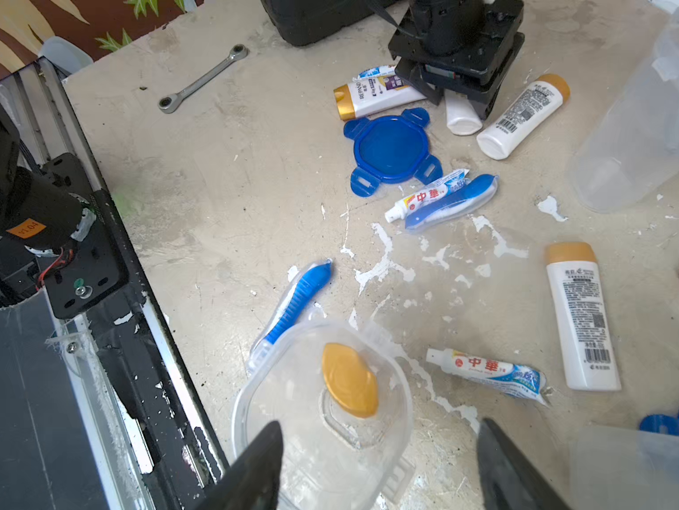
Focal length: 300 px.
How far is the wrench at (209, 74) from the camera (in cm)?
39.1
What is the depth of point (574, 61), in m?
0.377
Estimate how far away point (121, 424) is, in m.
0.268
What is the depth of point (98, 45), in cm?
47.3
